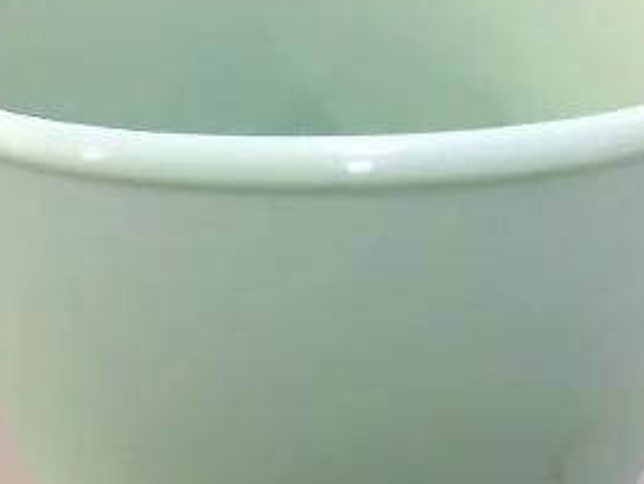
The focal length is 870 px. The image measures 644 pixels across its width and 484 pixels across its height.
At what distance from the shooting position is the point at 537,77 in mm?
105

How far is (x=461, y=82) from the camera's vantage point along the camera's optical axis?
0.369 feet

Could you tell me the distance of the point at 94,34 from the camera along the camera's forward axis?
0.332 feet

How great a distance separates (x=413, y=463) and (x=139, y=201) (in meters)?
0.028

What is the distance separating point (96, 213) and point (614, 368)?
0.130 feet

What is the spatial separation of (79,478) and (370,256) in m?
0.035

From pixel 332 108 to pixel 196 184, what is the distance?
0.070 m

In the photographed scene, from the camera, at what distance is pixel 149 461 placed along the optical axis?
0.064 metres

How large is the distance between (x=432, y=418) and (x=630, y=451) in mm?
26

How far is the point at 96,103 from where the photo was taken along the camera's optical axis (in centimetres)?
10.3

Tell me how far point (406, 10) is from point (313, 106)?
0.018 m

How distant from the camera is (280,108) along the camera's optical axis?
0.117 meters

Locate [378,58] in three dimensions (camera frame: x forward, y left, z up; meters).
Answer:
(0.115, -0.008, 0.025)

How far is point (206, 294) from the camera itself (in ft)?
0.177

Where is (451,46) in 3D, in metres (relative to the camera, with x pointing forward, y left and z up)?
(0.111, -0.017, 0.026)

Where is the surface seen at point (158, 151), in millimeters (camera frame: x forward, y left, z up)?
(50, 10, 5)

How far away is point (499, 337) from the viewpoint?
0.187 feet

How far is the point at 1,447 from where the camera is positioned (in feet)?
0.862
